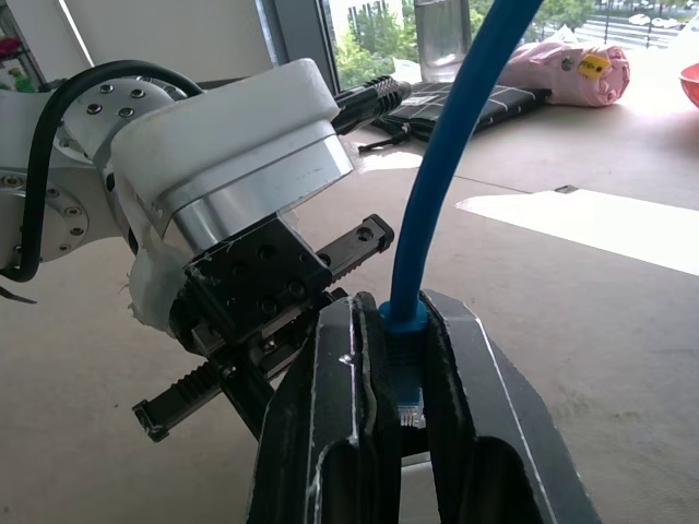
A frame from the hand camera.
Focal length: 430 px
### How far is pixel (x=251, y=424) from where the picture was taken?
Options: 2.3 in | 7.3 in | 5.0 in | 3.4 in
5.0 in

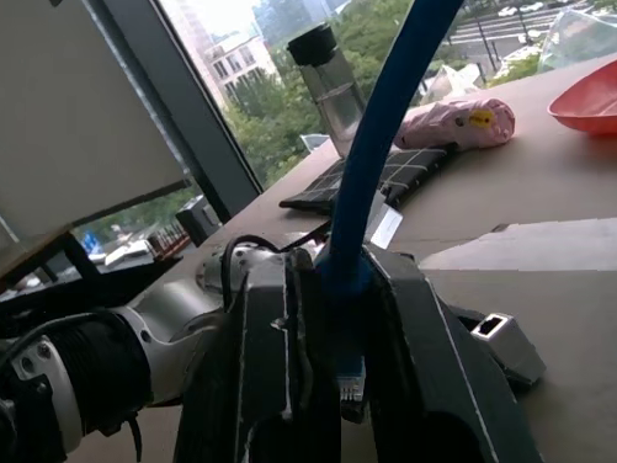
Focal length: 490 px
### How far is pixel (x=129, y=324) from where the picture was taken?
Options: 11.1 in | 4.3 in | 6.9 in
11.1 in

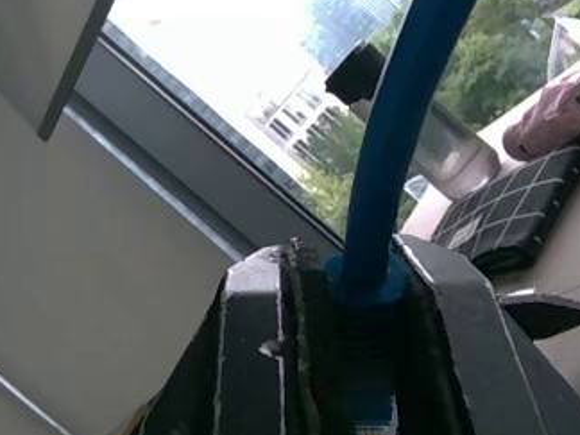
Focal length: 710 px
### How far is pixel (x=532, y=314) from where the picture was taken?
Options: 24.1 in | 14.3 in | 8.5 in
14.3 in

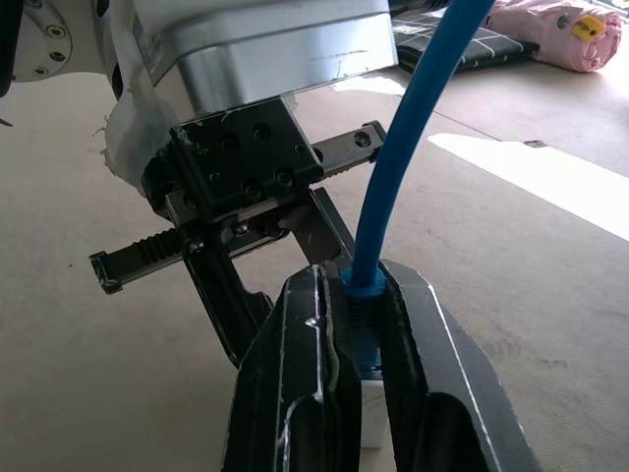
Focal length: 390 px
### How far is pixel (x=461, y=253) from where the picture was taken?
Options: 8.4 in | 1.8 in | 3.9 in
8.4 in

